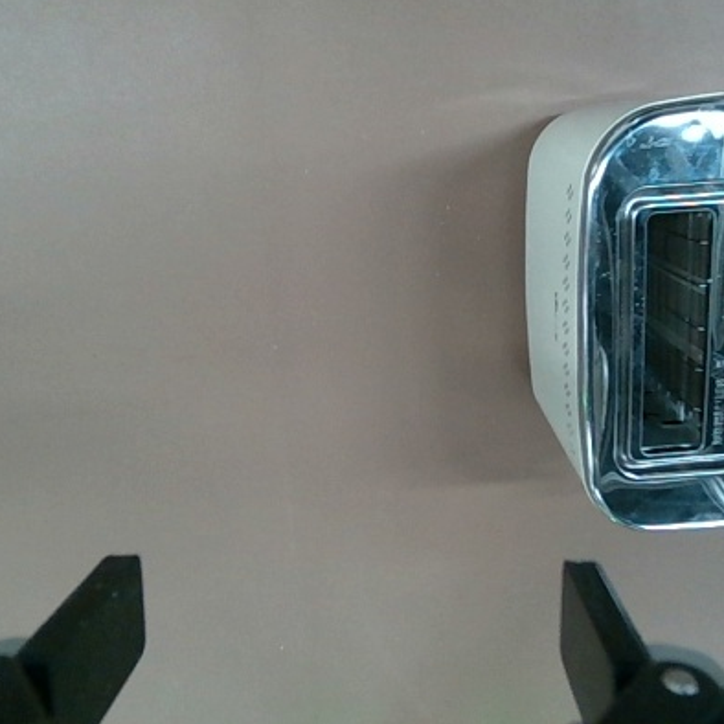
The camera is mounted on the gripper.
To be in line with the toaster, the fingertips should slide 18.1 cm right.
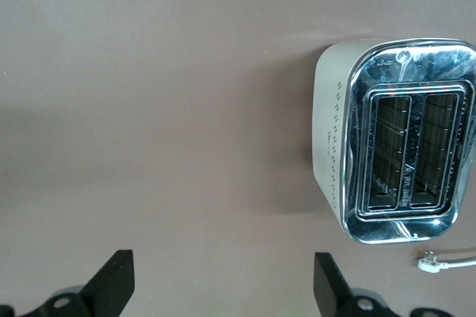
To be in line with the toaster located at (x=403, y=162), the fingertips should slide 19.5 cm right.
